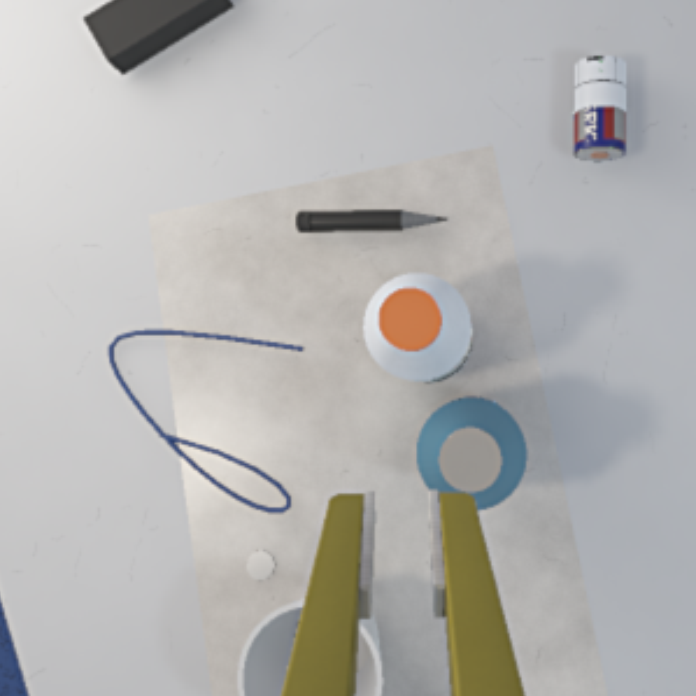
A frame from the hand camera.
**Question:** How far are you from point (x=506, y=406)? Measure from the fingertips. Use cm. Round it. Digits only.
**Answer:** 41

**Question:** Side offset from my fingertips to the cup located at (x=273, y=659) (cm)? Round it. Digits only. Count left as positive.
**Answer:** 8

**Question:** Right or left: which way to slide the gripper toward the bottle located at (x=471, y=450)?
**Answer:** right

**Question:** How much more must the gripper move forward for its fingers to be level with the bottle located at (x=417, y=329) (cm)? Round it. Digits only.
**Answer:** 25

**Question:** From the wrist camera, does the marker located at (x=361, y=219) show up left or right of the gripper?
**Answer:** left

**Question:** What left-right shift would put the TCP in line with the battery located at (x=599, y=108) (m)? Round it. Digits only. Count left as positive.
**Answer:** -0.13

